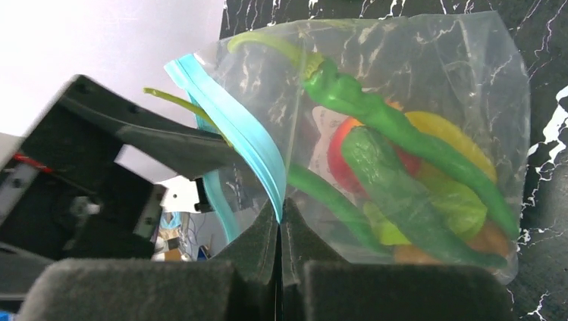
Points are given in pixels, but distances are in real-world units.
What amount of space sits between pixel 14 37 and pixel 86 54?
0.102 meters

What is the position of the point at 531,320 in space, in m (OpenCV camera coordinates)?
(0.228, 0.148, 0.300)

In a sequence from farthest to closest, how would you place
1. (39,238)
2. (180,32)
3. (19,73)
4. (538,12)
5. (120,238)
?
(180,32), (19,73), (538,12), (120,238), (39,238)

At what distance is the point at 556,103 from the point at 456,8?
0.407 feet

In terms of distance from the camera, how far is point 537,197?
0.283 metres

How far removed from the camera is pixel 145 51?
25.39 inches

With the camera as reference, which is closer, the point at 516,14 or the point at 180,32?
the point at 516,14

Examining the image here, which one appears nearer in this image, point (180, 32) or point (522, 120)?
point (522, 120)

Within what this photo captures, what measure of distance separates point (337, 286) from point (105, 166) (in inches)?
8.44

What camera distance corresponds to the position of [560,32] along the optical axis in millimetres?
256

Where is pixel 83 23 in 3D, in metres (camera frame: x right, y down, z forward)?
(-0.344, -0.237, 0.559)

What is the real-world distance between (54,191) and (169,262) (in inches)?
8.05

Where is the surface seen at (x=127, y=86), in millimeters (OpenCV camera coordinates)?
(-317, -150, 663)

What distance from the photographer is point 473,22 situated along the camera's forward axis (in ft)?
0.982

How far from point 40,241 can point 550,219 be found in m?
0.376

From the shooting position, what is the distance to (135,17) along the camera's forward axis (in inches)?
23.54

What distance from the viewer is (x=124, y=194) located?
225 millimetres

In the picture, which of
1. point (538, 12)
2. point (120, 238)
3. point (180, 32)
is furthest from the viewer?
point (180, 32)

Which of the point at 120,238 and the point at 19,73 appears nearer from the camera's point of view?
the point at 120,238

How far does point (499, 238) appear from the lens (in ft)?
0.954

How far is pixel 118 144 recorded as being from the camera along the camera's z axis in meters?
0.220

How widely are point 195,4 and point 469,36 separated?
0.526 m

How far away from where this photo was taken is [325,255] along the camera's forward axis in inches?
3.27
